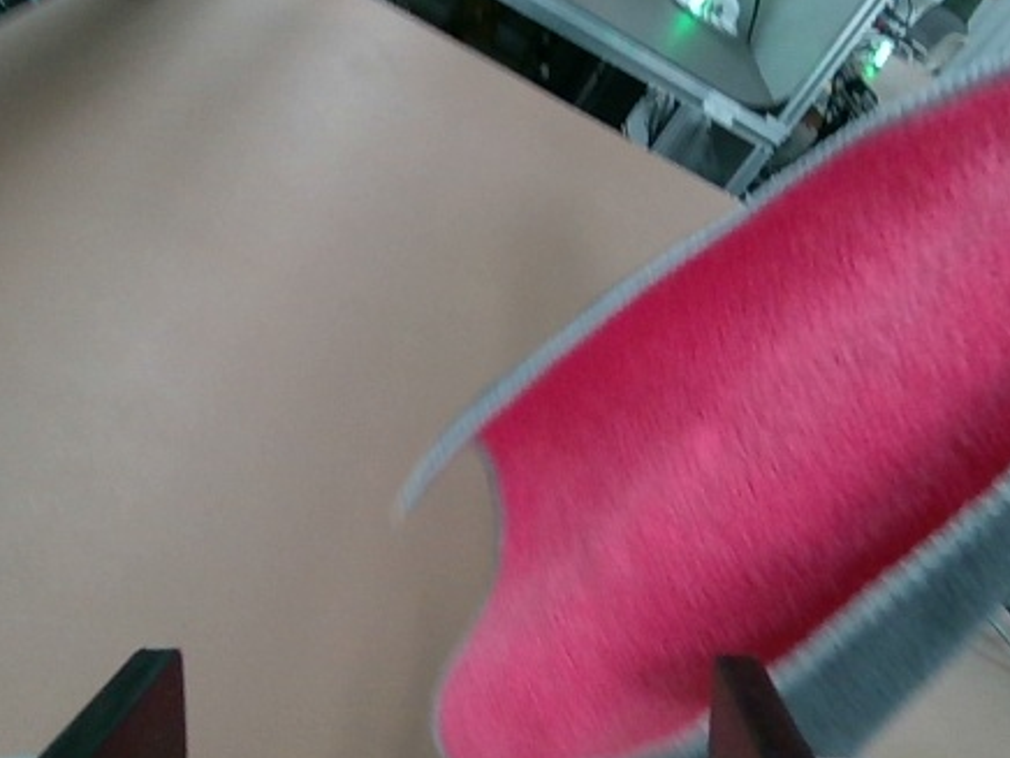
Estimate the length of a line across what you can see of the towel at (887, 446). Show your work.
Real span: about 10.8 cm
Edge pixels: (712, 230), (1007, 594)
Span in the image = sqrt((1007 - 712)^2 + (594 - 230)^2) = 469 px
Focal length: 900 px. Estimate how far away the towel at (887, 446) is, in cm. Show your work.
Distance from the camera = focal length * real span / span in the image = 900 * 10.8 / 469 = 20.7 cm
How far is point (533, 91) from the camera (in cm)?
148.7
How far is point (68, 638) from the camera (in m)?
0.480
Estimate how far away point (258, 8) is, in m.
1.197
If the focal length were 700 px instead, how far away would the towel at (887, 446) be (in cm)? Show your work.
Distance from the camera = focal length * real span / span in the image = 700 * 10.8 / 469 = 16.1 cm
